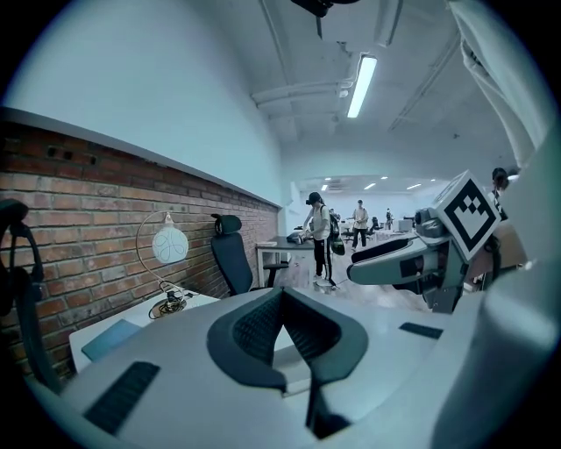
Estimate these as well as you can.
**checking depth order, the spot at (231, 174) or the spot at (210, 295) nearer the camera? Reply in plain English.**
Should be the spot at (210, 295).

**Could you check which is nearer to the camera, the spot at (305, 176) or the spot at (231, 147)? Reply in plain English.**
The spot at (231, 147), by the look of it.

**Which is nearer to us in this shot, the spot at (251, 217) or the spot at (272, 149)? Reply in plain English.**
Should be the spot at (251, 217).

**How far off is the spot at (316, 288) from whoever took this picture? Answer in feet. Round it. Reply in plain English.**
Close to 7 ft.

